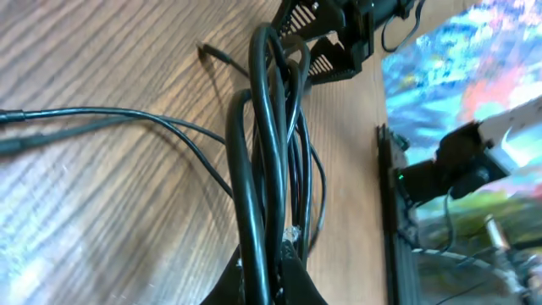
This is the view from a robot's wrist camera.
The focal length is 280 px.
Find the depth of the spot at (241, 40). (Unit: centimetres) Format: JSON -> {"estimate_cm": 34.5}
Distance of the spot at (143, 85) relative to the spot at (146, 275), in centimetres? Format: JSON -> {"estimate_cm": 14.2}
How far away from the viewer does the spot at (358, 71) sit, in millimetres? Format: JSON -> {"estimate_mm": 331}
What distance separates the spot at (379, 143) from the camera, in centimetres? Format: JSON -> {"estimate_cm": 54.4}
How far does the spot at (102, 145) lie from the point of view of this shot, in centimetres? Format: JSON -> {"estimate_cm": 18.1}
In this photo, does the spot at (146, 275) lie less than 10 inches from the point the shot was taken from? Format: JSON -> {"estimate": true}
